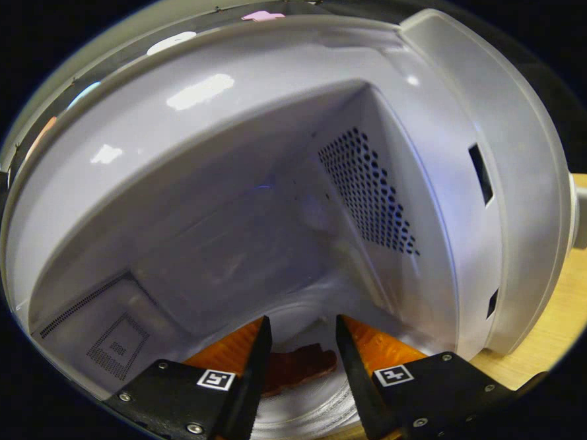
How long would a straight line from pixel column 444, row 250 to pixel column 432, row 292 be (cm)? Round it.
Best guess: 4 cm.
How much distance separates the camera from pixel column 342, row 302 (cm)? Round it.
It's about 23 cm away.
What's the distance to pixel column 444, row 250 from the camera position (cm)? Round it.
It's 6 cm away.
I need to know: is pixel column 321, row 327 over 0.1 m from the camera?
Yes
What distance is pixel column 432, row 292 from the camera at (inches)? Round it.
About 3 in.
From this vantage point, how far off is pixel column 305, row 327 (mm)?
Somewhere near 218 mm.
